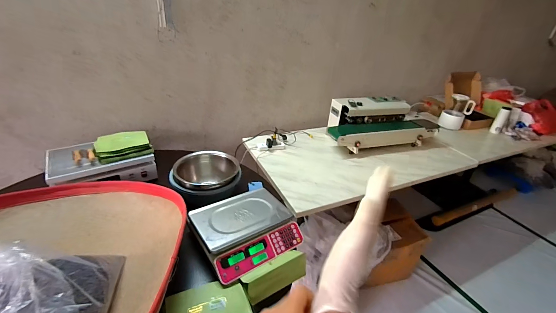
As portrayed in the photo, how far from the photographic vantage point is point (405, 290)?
1720 millimetres

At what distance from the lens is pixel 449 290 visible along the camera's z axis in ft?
5.784

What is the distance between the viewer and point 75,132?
138.4 centimetres

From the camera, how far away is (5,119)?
1.286 m

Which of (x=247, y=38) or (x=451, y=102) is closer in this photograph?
(x=247, y=38)

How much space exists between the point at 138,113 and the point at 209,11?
67.9 cm

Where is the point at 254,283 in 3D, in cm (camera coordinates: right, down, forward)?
(-7.6, 40.6, 84.9)

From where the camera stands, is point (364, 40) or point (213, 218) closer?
point (213, 218)

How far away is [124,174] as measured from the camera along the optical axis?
4.005 feet

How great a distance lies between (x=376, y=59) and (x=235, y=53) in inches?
45.28

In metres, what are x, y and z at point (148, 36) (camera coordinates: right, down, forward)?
(-0.661, -0.609, 1.352)

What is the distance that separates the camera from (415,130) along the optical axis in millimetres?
1809

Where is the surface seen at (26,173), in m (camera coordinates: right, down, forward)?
(-1.253, 0.085, 1.326)

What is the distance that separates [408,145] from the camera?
6.056 ft

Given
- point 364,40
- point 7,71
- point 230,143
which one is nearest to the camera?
point 7,71

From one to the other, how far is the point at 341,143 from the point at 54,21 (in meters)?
1.580

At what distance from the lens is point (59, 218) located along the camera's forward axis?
3.250 ft

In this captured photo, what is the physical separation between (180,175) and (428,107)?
2234mm

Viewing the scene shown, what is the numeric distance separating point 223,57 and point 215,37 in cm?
11.7

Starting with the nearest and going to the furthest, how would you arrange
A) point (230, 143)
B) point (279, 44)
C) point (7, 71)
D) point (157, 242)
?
1. point (157, 242)
2. point (7, 71)
3. point (279, 44)
4. point (230, 143)

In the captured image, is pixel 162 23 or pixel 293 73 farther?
pixel 293 73

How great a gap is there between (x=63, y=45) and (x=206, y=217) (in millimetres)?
1097

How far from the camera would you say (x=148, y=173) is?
1284 mm
